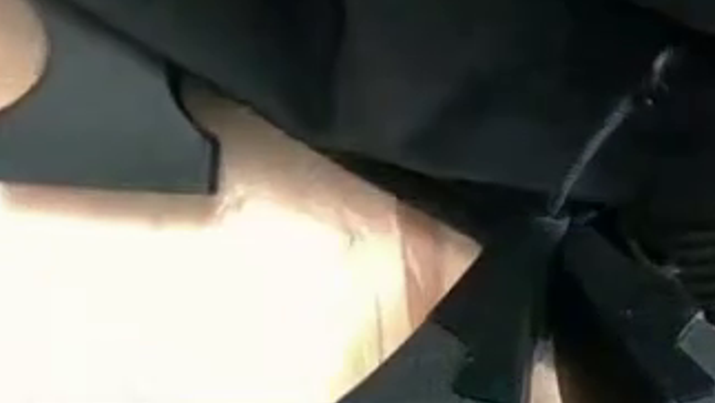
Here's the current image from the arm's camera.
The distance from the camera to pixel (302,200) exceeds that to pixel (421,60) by 0.022 m.
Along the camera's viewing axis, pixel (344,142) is 0.120 m out.
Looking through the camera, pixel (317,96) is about 0.119 m away.
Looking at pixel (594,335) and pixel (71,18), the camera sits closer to pixel (594,335).
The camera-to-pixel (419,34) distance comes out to 0.111 m.
